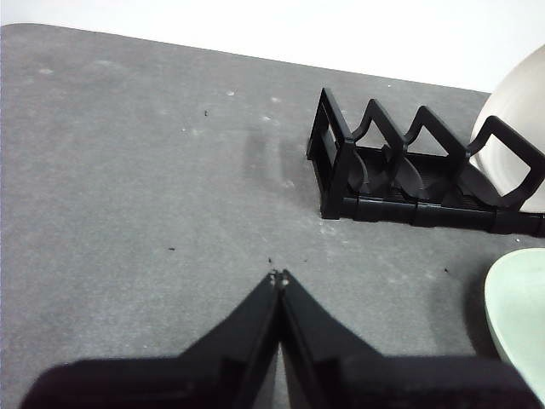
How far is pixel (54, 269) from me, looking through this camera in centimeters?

about 25.3 cm

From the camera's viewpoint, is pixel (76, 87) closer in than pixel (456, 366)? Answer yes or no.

no

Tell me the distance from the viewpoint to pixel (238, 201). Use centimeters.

about 34.5 cm

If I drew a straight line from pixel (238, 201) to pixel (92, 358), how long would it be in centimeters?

about 17.2 cm

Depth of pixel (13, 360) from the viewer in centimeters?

about 20.3 cm

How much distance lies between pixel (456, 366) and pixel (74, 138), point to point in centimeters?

about 40.6 cm

